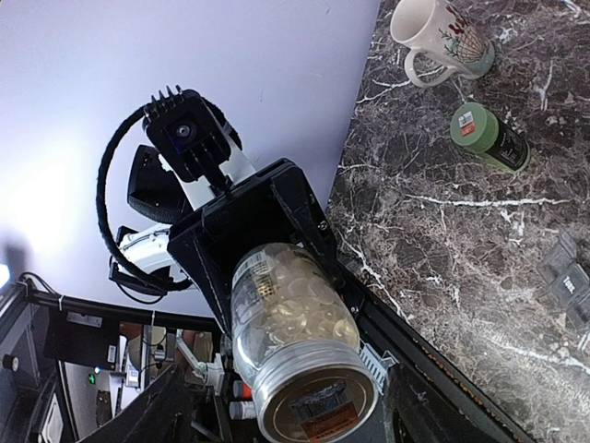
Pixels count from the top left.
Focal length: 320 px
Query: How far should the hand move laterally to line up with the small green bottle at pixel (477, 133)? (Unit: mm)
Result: Estimate: 188 millimeters right.
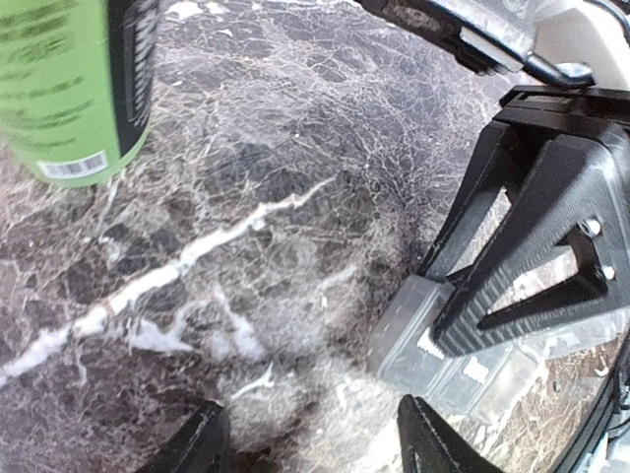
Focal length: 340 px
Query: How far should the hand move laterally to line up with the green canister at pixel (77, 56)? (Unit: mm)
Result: Estimate: 40 millimeters left.
